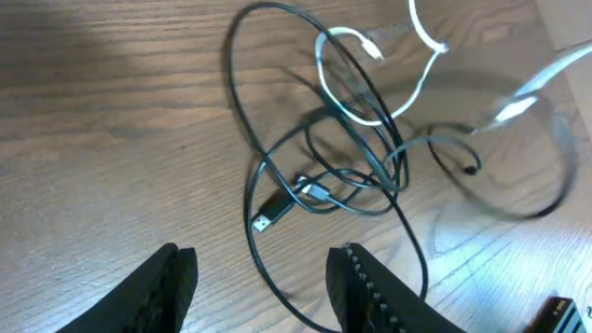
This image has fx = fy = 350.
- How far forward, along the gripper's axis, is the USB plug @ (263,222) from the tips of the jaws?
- The USB plug @ (263,222) is 6.4 inches ahead.
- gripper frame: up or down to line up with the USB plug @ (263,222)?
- You'd move down.
